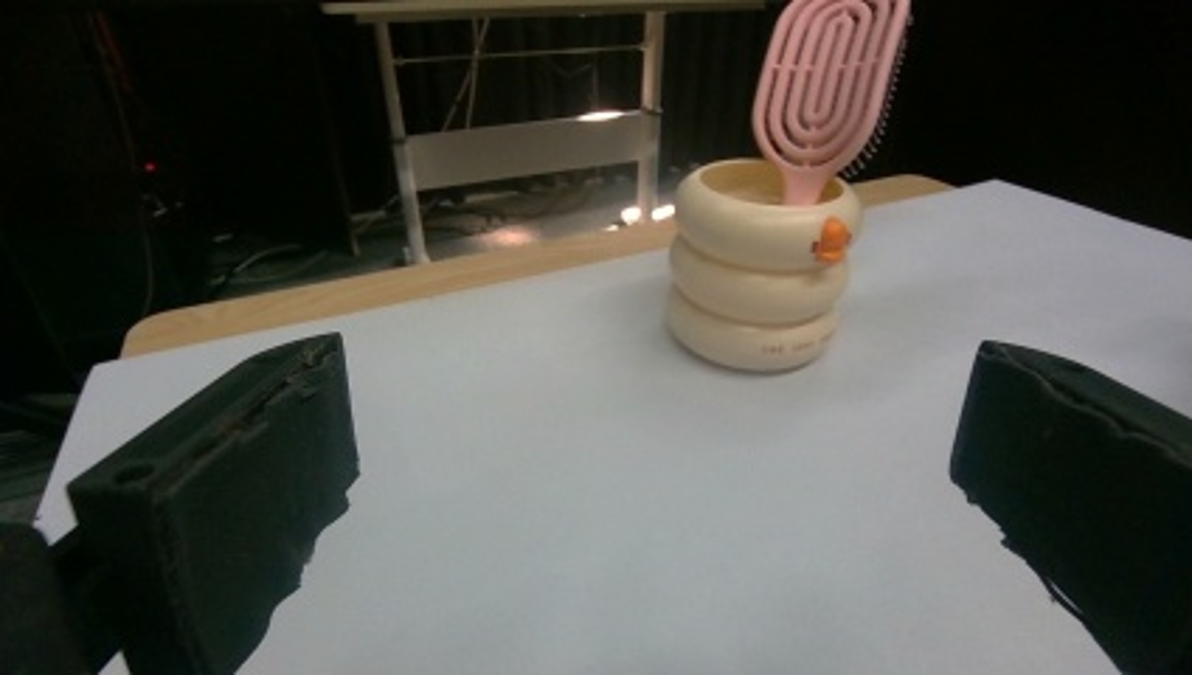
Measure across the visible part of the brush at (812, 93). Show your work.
Real span ≈ 6.5 cm
Endpoints: (761, 81), (884, 111)
Span in the image = √((884 − 761)² + (111 − 81)²) = 127 px
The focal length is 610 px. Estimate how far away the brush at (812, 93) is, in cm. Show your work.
Distance = focal length × real span ÷ span in the image = 610 × 6.5 ÷ 127 = 31.2 cm
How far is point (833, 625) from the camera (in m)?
0.219
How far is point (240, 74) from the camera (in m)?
1.516
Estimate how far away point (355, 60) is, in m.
1.623
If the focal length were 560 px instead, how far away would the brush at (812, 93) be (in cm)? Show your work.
Distance = focal length × real span ÷ span in the image = 560 × 6.5 ÷ 127 = 28.7 cm
